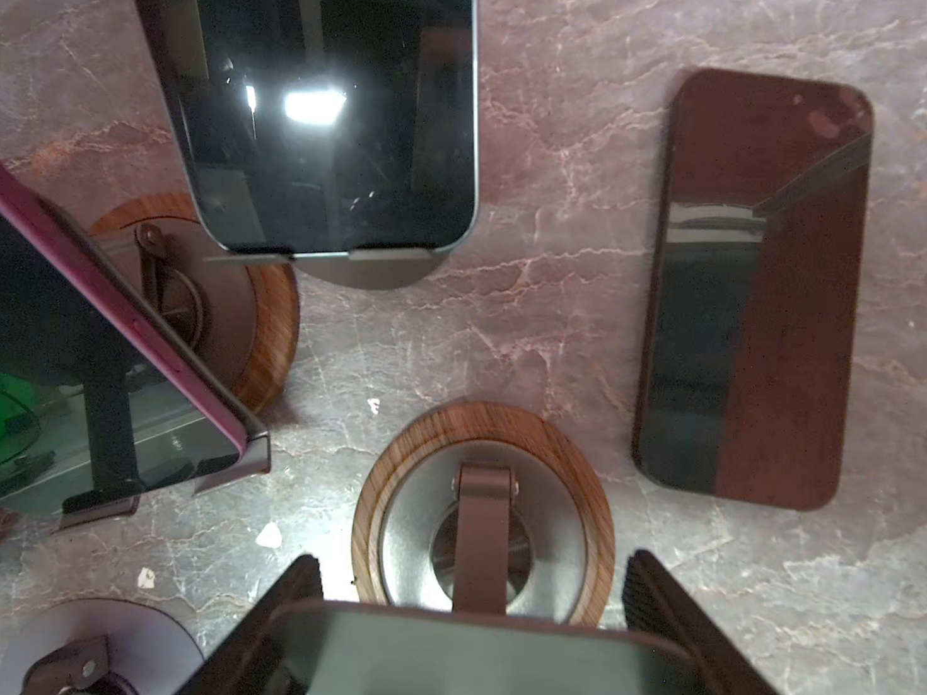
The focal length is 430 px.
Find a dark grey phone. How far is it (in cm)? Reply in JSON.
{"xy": [320, 70], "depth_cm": 9.4}
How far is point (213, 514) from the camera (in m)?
0.160
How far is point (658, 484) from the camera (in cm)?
15.6
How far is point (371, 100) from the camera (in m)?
0.097
